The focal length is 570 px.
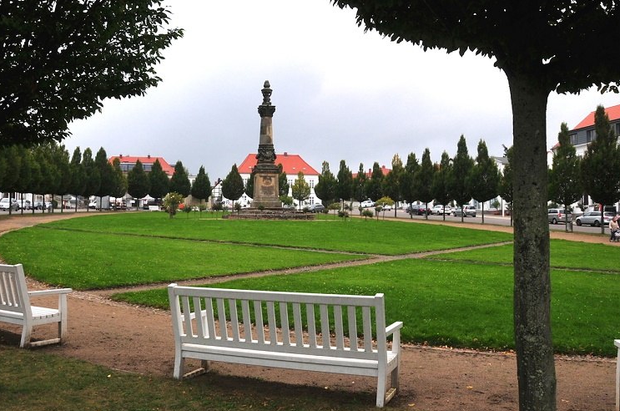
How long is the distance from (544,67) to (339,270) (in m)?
13.0

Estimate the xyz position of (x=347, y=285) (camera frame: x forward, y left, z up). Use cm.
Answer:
(1270, -82, -175)

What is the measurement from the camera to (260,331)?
522cm

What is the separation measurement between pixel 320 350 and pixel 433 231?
32.9 meters

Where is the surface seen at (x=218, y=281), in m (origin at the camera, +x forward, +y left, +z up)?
(13.78, 2.22, -1.82)

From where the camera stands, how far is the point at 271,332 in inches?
207

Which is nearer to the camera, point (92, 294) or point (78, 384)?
point (78, 384)

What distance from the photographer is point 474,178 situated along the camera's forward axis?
56.6 m

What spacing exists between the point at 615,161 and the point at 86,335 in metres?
41.2

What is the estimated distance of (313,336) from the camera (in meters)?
4.84

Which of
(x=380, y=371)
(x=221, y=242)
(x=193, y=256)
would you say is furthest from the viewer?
(x=221, y=242)

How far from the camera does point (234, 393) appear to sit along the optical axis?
5.33 metres

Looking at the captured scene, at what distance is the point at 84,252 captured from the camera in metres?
19.4

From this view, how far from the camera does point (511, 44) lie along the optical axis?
351 centimetres

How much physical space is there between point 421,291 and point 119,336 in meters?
6.52

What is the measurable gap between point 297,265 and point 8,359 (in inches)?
455

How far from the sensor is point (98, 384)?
5479mm

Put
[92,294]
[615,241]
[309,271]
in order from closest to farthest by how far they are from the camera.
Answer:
[92,294], [309,271], [615,241]

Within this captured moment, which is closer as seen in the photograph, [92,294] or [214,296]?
[214,296]

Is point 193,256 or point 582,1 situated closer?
point 582,1

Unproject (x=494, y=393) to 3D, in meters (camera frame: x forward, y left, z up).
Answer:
(5.64, -1.76, -1.80)

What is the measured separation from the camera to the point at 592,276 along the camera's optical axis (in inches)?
641

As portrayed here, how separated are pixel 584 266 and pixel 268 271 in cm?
1070
